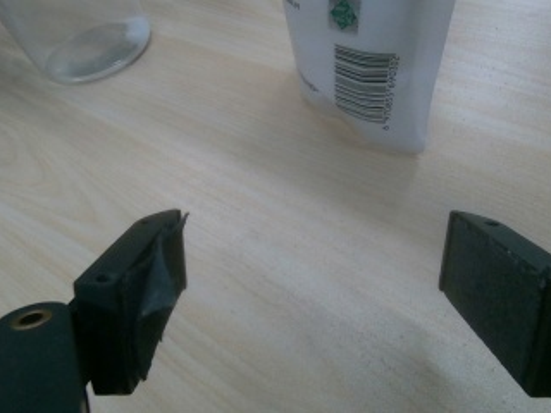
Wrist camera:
Which has more distance from the camera: the spot at pixel (513, 133) or the pouch at pixel (371, 59)?
spot at pixel (513, 133)
Estimate the distance from the camera to the spot at pixel (248, 221). Use cm. Number only.
16.0
Tell me the distance from the viewpoint to the spot at pixel (300, 159). Use cm. Number only.
17.5
Say the depth of the spot at pixel (283, 209). Use cm. Number only.
16.0
The spot at pixel (253, 90) vs the spot at pixel (247, 276): how much deeper into the scene is the first (cm)? Number only.
6.5
Determine whether the spot at pixel (183, 71) is located at a distance greater than 10 centimeters from the camera. Return a boolean.
True
Not the pixel distance, the real one: how far is the pouch at pixel (371, 59) from the spot at pixel (253, 90) (cm)? Number only.
8.6
